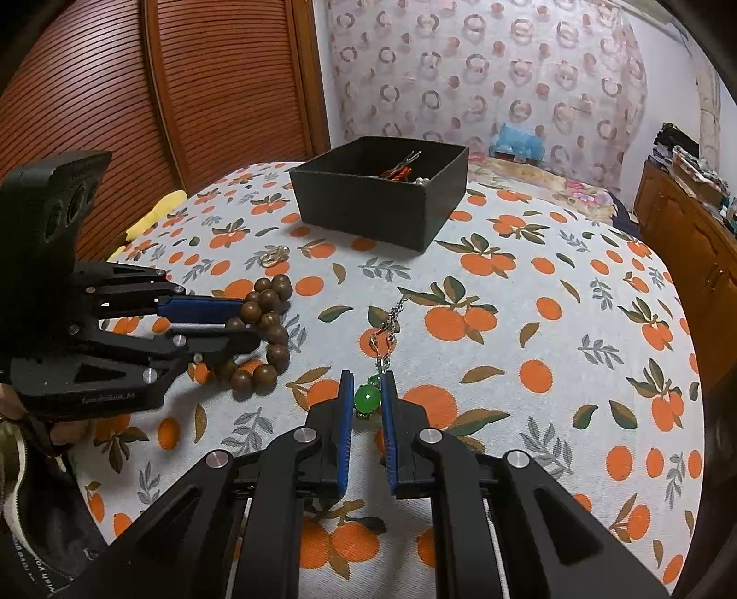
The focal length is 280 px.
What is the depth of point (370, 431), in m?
0.128
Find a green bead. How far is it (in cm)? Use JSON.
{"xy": [367, 400], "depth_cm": 12.2}
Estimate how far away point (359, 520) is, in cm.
9.9
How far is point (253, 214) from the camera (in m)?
0.300
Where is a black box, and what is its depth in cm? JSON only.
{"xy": [341, 192], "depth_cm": 21.3}
